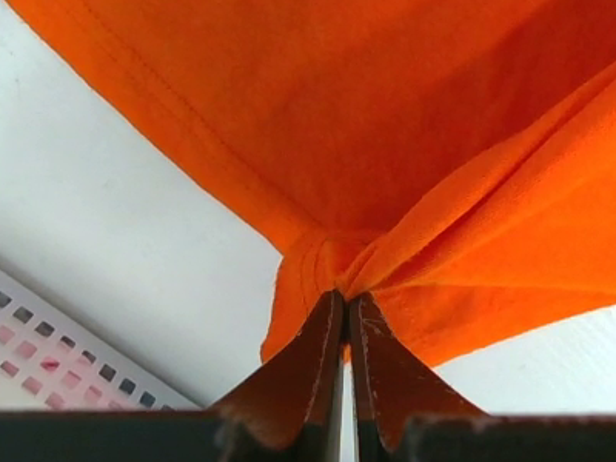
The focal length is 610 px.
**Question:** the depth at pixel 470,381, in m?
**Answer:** The depth is 0.240 metres.

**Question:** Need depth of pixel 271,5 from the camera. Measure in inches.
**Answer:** Maybe 7.0 inches.

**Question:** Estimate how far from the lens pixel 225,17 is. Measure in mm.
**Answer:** Looks like 184 millimetres.

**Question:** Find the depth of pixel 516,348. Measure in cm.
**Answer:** Roughly 22.5 centimetres from the viewpoint.

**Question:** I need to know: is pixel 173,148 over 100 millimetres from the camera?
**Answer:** yes

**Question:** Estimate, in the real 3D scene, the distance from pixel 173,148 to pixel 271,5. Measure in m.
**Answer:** Somewhere around 0.063 metres.

